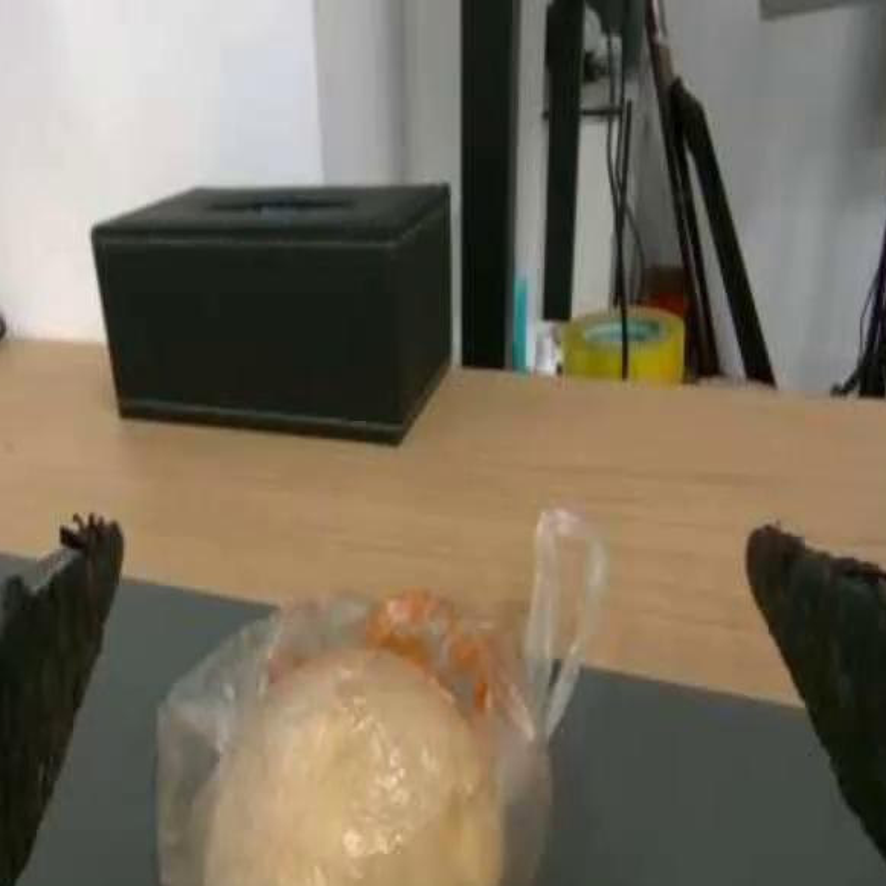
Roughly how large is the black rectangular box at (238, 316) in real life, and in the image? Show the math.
Physical span ≈ 22.3 cm
Edge pixels: (105, 318), (449, 313)
Span in the image = sqrt((449 - 105)^2 + (318 - 313)^2) = 344 px
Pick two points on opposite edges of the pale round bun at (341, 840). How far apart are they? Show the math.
Physical span ≈ 7.1 cm
Edge pixels: (208, 840), (502, 840)
Span in the image = 502 - 208 = 294 px
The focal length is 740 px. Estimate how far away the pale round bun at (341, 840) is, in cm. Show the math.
Distance = focal length * physical span / span in the image = 740 * 7.1 / 294 = 17.9 cm
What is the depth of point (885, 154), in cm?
216.6
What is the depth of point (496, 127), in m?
0.606
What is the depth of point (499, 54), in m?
0.588
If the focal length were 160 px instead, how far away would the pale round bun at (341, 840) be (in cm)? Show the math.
Distance = focal length * physical span / span in the image = 160 * 7.1 / 294 = 3.9 cm
